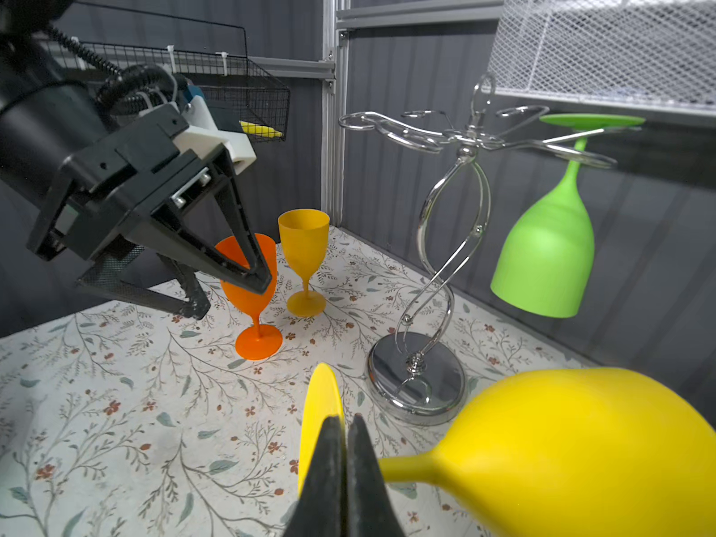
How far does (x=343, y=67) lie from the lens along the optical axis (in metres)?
0.710

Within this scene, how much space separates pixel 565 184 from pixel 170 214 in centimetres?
33.2

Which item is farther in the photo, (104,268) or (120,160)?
(104,268)

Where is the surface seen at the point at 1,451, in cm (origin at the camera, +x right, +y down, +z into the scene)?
(-40.8, 19.6, 32.8)

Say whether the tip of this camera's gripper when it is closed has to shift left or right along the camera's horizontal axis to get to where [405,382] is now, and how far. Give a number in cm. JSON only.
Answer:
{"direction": "right", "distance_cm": 6.9}

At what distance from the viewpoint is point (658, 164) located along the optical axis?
40.7 cm

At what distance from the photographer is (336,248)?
763mm

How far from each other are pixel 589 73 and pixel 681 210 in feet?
0.730

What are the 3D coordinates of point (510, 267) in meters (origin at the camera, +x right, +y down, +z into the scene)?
(0.160, -0.001, 0.325)

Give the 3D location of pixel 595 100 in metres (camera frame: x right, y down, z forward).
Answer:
(0.252, -0.169, 0.329)

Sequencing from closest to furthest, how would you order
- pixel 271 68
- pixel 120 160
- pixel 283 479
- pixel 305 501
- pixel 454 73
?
pixel 305 501 < pixel 120 160 < pixel 283 479 < pixel 454 73 < pixel 271 68

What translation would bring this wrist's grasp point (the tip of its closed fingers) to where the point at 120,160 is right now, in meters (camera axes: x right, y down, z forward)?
(-0.099, -0.093, 0.031)

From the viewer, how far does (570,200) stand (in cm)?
29.0

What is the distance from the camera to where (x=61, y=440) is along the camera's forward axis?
343mm

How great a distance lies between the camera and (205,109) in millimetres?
203

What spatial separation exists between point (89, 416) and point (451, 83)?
0.737 m

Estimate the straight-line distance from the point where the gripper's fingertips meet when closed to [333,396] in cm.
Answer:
1.2

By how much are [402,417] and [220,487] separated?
0.730 ft

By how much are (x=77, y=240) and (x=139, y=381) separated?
0.366m

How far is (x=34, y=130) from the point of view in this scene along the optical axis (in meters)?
0.125

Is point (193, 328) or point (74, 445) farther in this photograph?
point (193, 328)

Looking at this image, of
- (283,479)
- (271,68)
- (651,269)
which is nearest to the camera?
(283,479)

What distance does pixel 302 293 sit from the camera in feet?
1.955

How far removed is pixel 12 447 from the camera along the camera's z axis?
0.332 m

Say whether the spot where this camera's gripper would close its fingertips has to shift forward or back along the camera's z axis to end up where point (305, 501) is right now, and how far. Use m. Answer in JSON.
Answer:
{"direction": "back", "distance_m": 0.033}

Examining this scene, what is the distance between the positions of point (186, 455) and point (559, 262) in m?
0.441
